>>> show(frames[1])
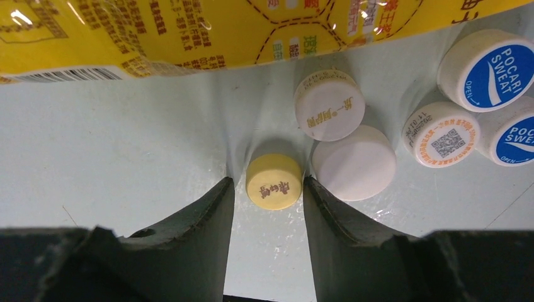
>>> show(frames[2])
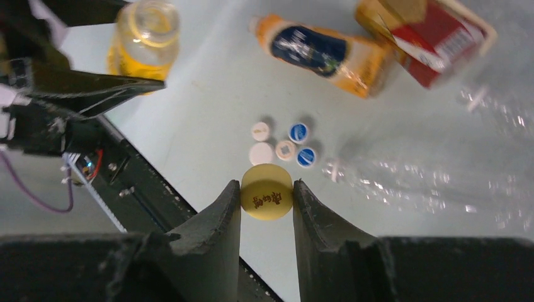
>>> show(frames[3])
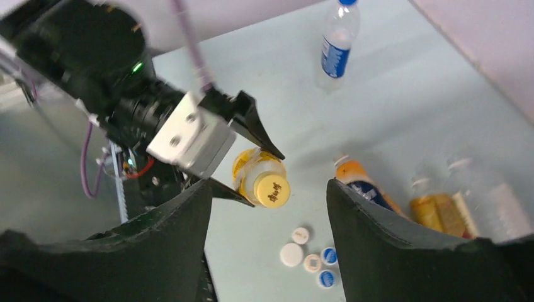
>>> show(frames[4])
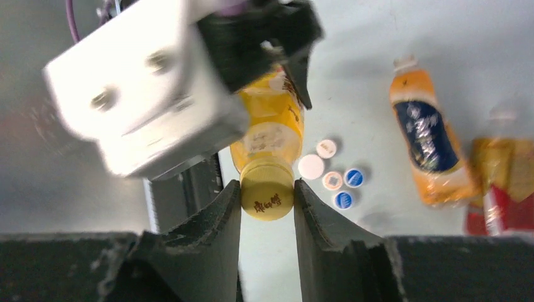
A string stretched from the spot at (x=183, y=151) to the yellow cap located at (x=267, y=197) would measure 65 millimetres.
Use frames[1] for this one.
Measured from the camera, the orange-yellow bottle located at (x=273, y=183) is 134 millimetres away.
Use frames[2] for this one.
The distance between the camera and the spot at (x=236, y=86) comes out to 445 millimetres.
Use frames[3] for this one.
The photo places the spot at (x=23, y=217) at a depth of 534 millimetres.
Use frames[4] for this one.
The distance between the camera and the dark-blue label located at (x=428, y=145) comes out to 352 millimetres.
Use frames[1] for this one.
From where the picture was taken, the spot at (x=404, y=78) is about 118 millimetres away.
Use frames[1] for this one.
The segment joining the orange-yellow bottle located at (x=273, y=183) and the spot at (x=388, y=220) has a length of 82 millimetres.
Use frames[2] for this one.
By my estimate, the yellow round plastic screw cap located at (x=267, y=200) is 133 millimetres from the camera.
